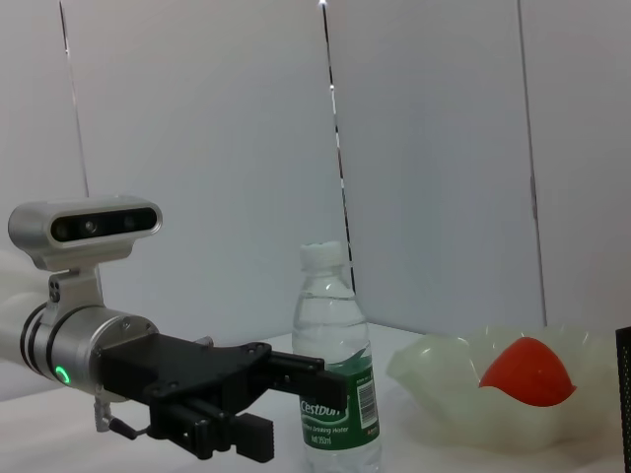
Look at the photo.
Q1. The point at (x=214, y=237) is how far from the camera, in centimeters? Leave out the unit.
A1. 90.7

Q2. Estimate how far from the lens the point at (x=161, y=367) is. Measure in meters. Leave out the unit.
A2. 0.338

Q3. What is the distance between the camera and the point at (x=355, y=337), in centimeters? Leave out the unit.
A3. 44.6

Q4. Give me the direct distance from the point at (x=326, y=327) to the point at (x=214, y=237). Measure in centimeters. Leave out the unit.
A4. 49.8

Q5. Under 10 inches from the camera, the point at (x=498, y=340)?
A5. no

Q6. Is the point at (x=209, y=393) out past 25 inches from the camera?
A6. no

